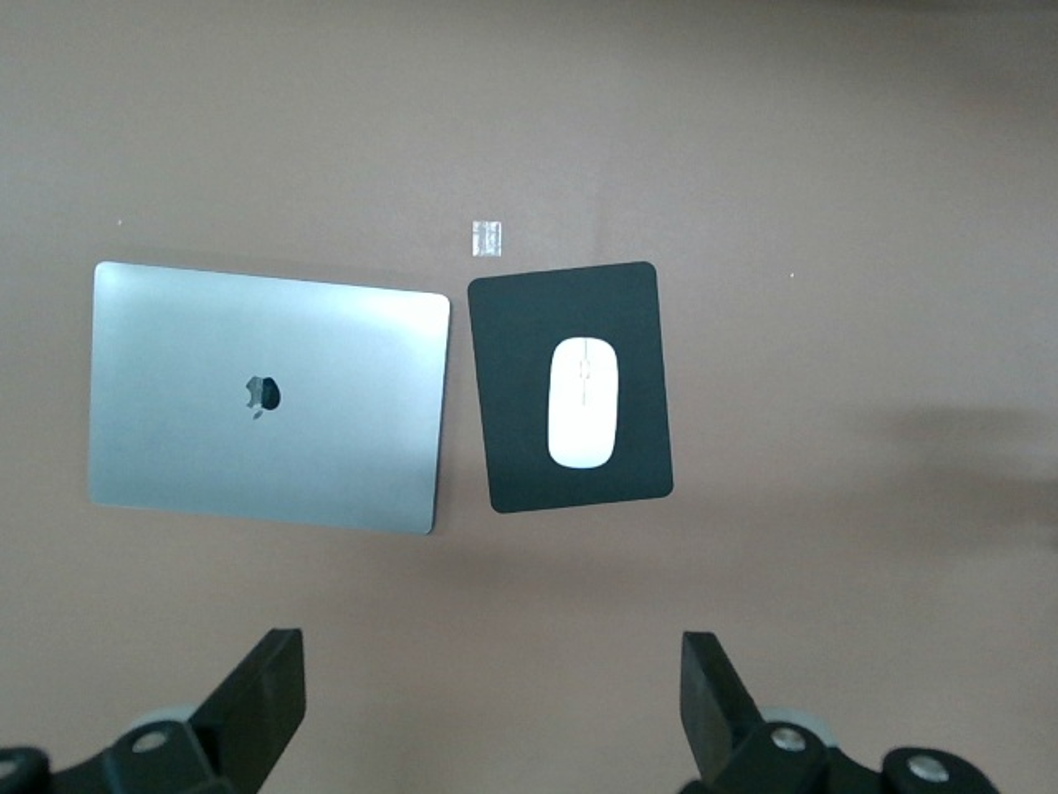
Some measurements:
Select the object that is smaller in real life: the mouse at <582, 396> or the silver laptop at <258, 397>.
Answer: The mouse
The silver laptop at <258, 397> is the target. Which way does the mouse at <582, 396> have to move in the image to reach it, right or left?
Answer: Left
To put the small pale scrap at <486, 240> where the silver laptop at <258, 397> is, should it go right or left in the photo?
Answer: Left
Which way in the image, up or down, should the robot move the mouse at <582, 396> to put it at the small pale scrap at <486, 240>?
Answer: Up
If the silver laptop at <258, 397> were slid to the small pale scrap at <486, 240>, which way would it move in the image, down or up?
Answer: Up
